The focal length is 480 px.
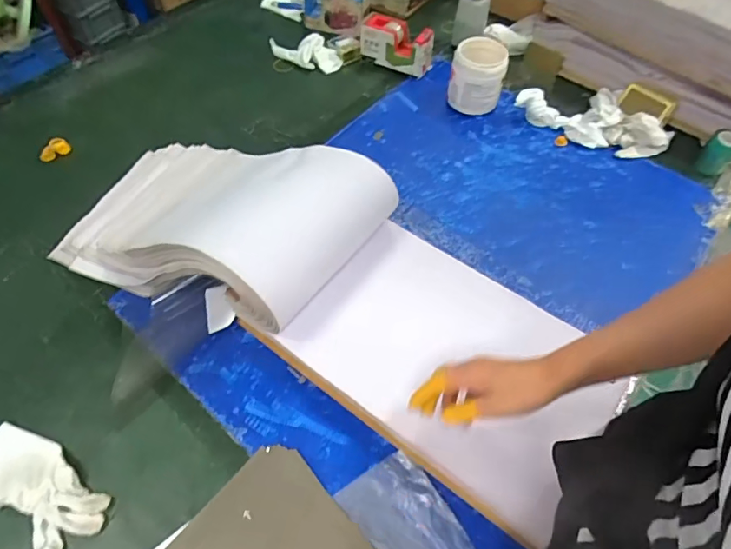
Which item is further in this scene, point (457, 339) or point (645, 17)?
point (645, 17)

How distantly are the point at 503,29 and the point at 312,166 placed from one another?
62.5 cm

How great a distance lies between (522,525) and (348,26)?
0.953 meters

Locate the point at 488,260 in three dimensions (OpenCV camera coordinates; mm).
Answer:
(191, -22, 749)

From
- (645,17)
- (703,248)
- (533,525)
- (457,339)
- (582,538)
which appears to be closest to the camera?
(582,538)

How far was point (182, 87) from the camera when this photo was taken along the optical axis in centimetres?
99.6

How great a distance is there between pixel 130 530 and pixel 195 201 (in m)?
0.420

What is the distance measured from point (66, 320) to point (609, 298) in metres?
0.777

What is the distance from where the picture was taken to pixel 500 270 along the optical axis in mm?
737

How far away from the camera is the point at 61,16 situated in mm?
1736

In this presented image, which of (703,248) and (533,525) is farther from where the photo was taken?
(703,248)

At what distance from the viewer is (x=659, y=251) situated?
76.4 cm

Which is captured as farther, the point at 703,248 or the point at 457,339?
the point at 703,248

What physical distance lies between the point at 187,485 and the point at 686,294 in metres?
0.549

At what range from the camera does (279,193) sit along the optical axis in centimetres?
67.7

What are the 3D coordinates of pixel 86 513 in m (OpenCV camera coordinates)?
(-0.309, 0.265, 0.534)

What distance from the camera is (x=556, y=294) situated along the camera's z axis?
0.714m

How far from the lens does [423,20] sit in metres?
1.118

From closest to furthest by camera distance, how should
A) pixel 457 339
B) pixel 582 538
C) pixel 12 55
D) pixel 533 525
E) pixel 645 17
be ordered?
pixel 582 538
pixel 533 525
pixel 457 339
pixel 645 17
pixel 12 55

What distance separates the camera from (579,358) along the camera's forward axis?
44.7cm

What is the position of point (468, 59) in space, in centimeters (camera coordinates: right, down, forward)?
(18.5, -38.7, 86.9)

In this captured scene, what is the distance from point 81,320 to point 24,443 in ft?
0.560

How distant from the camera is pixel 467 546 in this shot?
1.728ft
